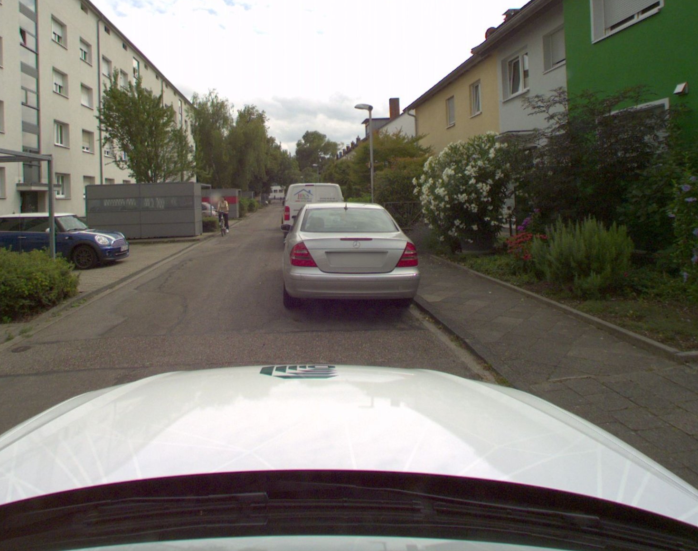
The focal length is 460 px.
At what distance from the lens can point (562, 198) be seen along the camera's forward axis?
8.21 meters

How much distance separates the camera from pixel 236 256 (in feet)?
39.0

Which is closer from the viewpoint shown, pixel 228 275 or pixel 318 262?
pixel 318 262

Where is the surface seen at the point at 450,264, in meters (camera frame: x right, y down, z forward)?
(1.92, -0.27, 9.44)

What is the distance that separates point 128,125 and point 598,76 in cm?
2024

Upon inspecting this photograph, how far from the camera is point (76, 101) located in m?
23.9

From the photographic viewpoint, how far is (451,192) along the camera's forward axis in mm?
9275

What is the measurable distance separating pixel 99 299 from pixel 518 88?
13460 mm

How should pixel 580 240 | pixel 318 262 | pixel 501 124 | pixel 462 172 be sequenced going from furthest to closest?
pixel 501 124, pixel 462 172, pixel 580 240, pixel 318 262

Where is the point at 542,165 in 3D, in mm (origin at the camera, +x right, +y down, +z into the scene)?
(3227, -1875, 8086)

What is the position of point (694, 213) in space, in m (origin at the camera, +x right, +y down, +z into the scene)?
(3.49, -0.67, 5.17)

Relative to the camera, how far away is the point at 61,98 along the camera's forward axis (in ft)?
72.2

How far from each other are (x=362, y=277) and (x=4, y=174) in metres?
19.7

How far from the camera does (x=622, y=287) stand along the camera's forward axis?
6.45 m

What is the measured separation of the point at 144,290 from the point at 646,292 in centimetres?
741

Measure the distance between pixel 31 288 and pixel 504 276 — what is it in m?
6.97

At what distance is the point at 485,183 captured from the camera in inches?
373

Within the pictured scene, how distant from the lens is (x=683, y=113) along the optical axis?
7.85 m

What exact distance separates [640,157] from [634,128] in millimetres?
519

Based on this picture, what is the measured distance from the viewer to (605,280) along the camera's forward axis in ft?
21.1

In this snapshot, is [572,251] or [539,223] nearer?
[572,251]

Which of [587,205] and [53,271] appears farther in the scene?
[587,205]

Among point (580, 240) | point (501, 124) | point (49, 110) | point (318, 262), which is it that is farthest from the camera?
point (49, 110)
